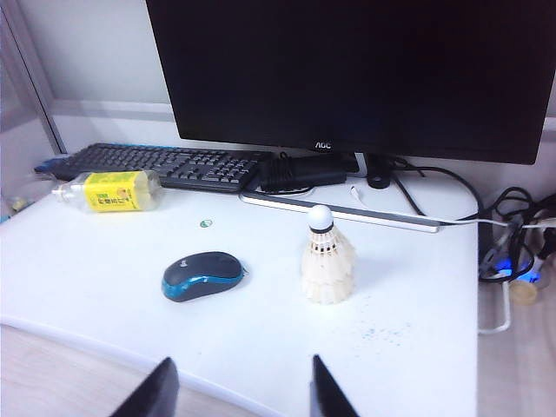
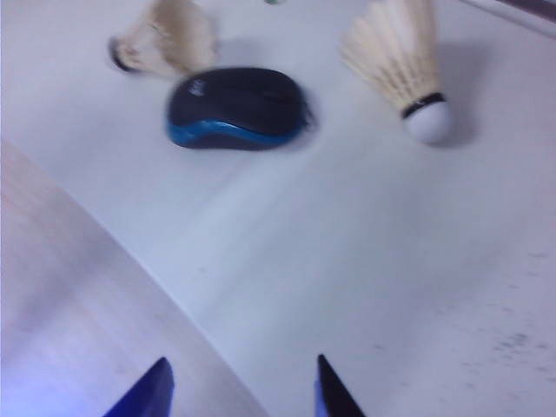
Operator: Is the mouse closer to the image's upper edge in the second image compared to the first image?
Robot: yes
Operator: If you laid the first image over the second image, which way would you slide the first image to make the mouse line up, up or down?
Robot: up
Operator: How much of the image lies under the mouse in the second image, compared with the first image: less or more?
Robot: more
